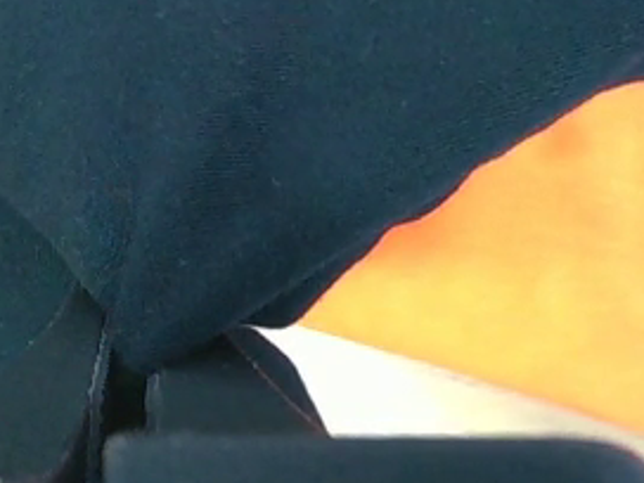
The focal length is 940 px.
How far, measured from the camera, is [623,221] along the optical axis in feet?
1.004

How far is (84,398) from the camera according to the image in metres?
0.086

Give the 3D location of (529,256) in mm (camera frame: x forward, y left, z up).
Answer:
(305, -63, -4)

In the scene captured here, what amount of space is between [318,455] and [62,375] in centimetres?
6.3

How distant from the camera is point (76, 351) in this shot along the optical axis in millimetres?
99

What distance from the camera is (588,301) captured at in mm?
312

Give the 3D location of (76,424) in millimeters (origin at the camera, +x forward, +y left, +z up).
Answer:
(79, 21, -16)

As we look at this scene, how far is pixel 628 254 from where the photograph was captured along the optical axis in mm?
309

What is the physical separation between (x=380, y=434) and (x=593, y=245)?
0.095 metres

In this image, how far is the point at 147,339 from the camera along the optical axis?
0.335 ft

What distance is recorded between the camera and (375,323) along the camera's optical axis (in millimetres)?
307

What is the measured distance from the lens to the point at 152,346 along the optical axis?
0.100 metres

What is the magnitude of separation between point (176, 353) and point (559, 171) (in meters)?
0.220

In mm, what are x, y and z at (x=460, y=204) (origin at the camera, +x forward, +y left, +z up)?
(297, -42, 12)

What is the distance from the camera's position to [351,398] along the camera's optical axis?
0.331 metres
